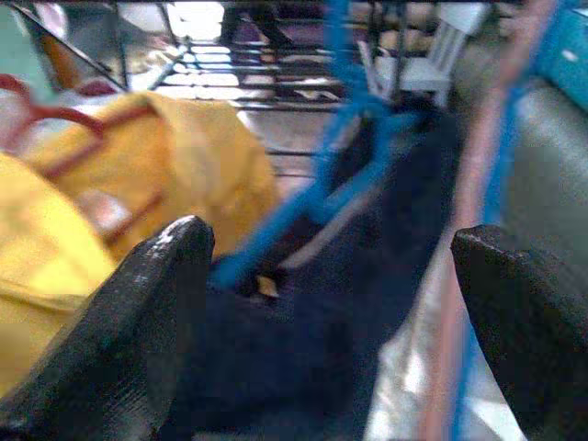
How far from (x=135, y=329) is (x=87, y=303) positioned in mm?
12

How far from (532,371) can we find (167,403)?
0.235 feet

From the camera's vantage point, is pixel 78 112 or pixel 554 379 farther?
pixel 78 112

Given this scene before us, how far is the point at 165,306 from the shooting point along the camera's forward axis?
7.1cm

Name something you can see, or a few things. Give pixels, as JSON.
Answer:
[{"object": "blue hanger", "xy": [316, 197]}, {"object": "red hanger", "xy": [55, 115]}]

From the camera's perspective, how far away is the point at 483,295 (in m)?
0.087

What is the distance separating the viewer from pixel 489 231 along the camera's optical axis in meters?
0.093

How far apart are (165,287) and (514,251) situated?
0.071m

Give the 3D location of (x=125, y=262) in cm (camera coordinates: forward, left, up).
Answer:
(7.3, 3.3, -0.9)

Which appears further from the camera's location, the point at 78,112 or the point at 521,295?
the point at 78,112

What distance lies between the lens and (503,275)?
7.9 cm

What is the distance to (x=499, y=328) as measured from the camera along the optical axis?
3.18 inches

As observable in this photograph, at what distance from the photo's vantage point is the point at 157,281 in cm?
6.7

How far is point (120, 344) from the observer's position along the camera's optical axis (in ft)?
0.188

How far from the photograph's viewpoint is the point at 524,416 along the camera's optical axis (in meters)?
0.073

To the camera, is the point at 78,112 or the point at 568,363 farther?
the point at 78,112

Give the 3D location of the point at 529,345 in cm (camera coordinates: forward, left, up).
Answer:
(7.0, -4.5, -2.5)
